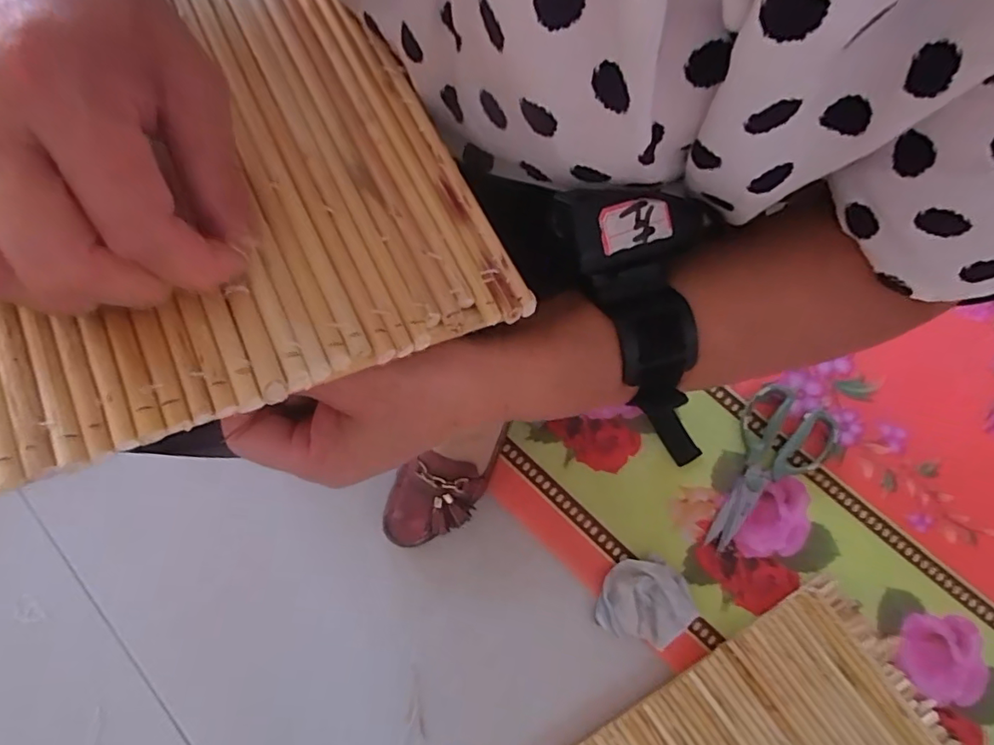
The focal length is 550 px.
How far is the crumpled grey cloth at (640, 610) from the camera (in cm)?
57.9
